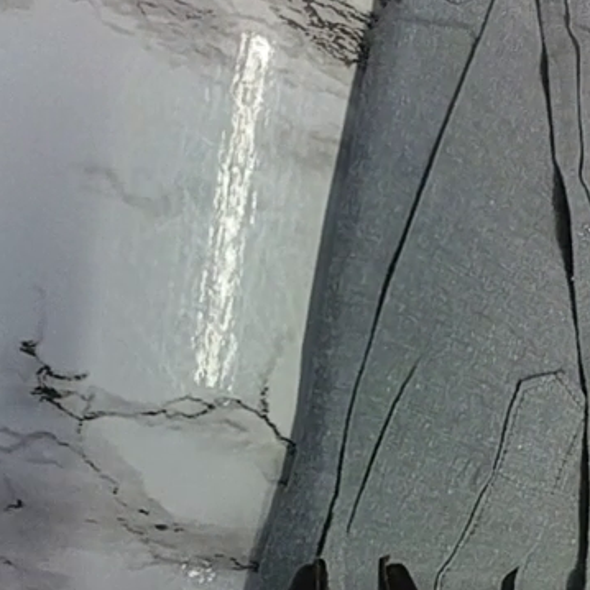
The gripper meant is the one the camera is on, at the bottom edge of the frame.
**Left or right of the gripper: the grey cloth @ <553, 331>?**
right

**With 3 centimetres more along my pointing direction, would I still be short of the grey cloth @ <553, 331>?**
Yes.

